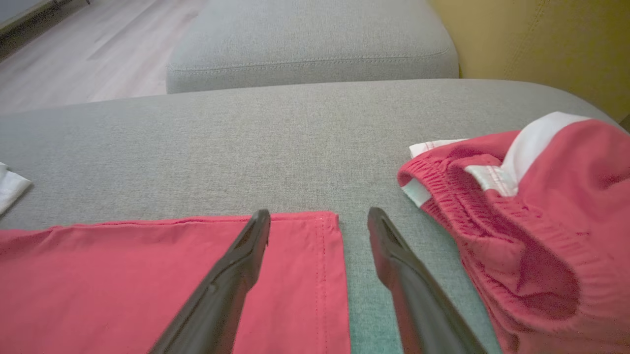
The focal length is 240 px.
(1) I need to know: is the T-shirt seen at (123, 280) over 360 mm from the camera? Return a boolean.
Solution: false
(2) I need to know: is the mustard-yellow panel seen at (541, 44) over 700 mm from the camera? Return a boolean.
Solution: false
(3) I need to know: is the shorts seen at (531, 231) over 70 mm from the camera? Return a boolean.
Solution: true
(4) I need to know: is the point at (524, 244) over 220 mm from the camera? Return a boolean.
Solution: false
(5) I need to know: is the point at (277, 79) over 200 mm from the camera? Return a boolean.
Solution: true
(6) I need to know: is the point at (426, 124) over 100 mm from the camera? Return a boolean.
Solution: true
